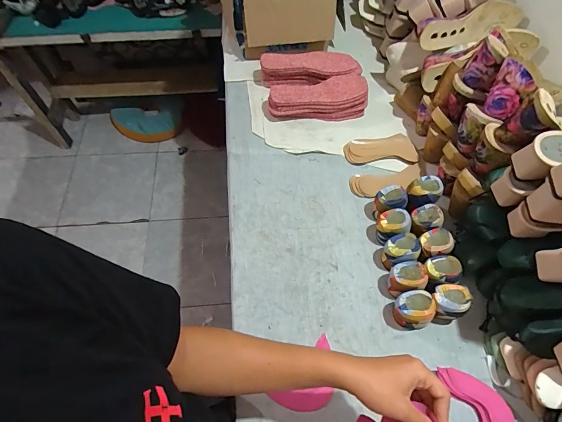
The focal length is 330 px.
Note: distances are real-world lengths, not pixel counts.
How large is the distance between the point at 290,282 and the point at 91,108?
1.57 metres

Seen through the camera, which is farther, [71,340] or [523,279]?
[523,279]

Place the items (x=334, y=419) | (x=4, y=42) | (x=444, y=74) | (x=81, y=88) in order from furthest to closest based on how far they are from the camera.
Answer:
(x=81, y=88) → (x=4, y=42) → (x=444, y=74) → (x=334, y=419)

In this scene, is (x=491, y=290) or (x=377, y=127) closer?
(x=491, y=290)

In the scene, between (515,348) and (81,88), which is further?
(81,88)

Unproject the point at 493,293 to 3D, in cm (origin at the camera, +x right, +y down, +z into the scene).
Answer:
(37.4, 14.5, 58.7)

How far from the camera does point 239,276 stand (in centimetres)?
61.4

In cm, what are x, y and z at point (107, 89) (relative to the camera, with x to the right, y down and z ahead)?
(-78.5, -55.1, 151.1)

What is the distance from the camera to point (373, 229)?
69.6cm

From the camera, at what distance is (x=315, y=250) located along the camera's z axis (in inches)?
25.93

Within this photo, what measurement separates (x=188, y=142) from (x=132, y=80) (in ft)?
1.19

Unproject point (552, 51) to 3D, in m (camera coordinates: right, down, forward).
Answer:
(0.561, -0.329, 0.691)

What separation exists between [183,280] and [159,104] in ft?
2.98

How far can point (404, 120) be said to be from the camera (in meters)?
0.84

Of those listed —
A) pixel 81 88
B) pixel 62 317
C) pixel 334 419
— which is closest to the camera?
pixel 62 317

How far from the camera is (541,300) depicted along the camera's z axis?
19.02 inches

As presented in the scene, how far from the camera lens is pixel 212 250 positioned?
1420 millimetres

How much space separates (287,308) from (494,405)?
0.35 metres

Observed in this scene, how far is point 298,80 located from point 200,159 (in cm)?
91.1

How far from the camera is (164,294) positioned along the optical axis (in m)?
0.36

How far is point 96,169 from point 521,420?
5.749ft

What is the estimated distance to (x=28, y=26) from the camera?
3.520 ft

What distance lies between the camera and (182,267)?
1363 millimetres
